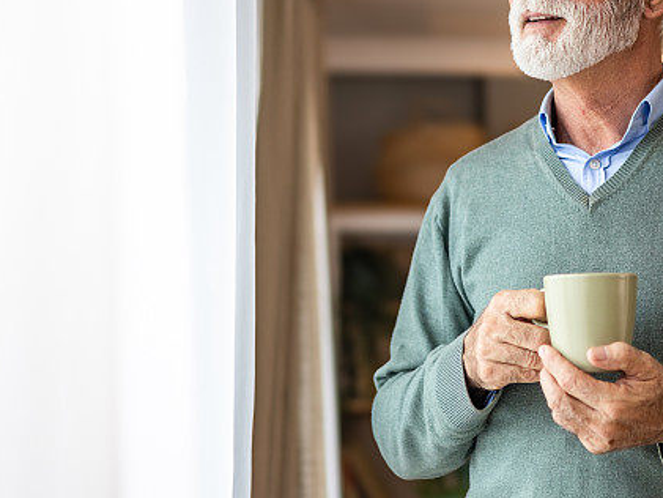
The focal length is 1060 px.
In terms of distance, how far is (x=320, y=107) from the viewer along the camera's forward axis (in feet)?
12.3

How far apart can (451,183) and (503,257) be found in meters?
0.17

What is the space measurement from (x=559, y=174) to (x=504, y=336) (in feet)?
0.85

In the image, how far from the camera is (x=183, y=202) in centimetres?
115

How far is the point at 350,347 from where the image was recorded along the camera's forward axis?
4.27m

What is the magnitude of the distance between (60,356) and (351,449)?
3532 millimetres

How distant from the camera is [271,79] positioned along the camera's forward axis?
80.0 inches

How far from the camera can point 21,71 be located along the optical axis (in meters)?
0.89

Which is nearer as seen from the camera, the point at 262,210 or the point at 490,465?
the point at 490,465

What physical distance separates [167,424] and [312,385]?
6.06 feet

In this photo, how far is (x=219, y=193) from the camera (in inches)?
47.7

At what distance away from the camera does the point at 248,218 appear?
1327 mm

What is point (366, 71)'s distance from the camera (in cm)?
455

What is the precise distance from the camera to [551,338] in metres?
0.98

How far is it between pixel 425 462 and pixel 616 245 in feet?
1.10

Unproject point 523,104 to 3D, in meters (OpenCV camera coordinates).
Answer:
(0.84, -0.63, 4.59)

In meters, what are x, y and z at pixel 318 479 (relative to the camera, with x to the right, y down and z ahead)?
(-0.03, 0.62, 2.85)

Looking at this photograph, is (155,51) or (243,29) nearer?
(155,51)

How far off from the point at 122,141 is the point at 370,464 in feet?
11.8

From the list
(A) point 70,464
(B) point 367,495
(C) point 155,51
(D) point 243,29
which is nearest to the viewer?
(A) point 70,464

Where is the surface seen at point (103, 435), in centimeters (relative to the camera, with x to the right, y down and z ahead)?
(-20, 17, 97)

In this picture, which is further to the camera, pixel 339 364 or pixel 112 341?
pixel 339 364

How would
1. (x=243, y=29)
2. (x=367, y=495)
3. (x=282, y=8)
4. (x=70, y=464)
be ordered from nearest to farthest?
(x=70, y=464) < (x=243, y=29) < (x=282, y=8) < (x=367, y=495)
